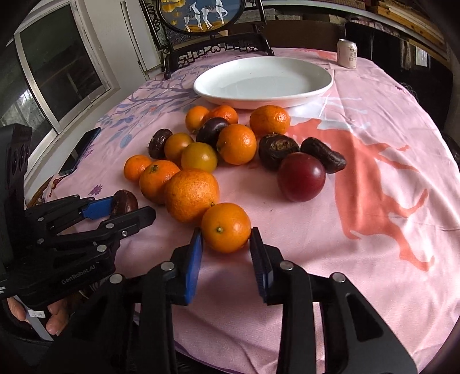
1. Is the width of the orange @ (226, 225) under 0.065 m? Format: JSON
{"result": true}
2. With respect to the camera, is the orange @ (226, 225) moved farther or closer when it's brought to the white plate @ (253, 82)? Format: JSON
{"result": "farther"}
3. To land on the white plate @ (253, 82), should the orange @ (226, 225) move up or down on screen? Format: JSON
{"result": "up"}
